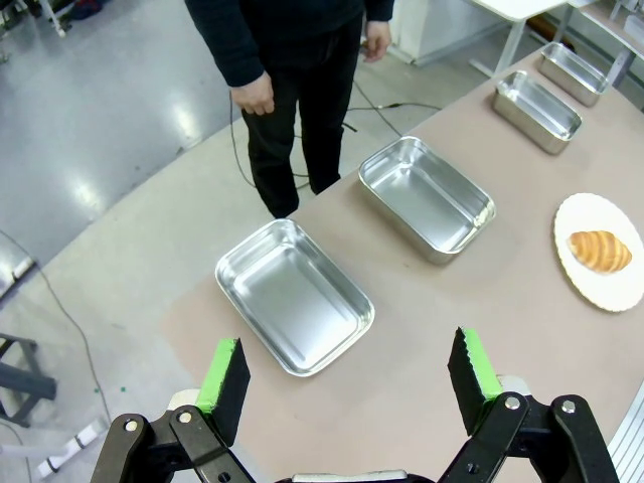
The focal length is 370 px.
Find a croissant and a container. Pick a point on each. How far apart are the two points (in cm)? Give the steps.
Croissant: at (600, 251), depth: about 46.3 cm
Container: at (428, 200), depth: about 54.5 cm
Difference in the image plane: about 28.9 cm
Depth difference = 54.5 - 46.3 = 8.2 cm
Total distance = sqrt(difference in the image plane^2 + depth difference^2) = sqrt(28.9^2 + 8.2^2) = 30.0 cm
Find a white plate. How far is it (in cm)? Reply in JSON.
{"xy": [616, 292], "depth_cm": 45.9}
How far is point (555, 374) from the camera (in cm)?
42.1
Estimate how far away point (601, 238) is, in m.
0.47
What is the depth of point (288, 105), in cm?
89.1
